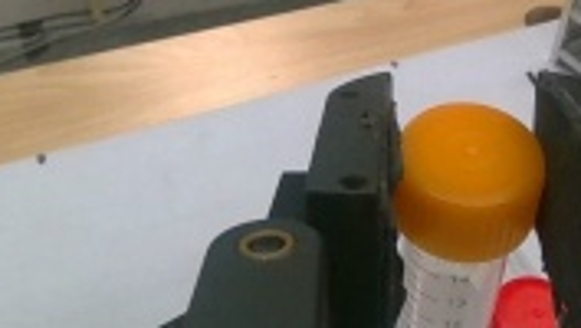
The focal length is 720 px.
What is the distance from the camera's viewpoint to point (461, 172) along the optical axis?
0.311 feet

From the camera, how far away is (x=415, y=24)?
488 millimetres

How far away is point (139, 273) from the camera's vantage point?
0.319 m

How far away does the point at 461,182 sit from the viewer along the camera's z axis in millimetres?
93

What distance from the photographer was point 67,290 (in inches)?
12.33

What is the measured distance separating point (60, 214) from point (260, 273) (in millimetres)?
290

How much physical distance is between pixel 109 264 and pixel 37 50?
1376 mm

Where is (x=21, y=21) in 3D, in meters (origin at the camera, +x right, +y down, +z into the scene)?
(-0.592, -0.321, 1.668)

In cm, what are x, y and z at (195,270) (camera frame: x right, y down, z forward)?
(-4.0, 4.6, 31.9)

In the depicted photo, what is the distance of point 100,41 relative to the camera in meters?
1.610

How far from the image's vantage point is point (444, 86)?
1.336ft

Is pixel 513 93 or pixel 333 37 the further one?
pixel 333 37

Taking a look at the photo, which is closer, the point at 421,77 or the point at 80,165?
the point at 80,165

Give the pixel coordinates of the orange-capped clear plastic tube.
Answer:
(457, 273)

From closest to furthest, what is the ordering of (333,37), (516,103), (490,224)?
(490,224) < (516,103) < (333,37)

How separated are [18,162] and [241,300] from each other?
1.072ft

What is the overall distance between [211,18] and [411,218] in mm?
1620

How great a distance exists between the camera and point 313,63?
1.495 ft
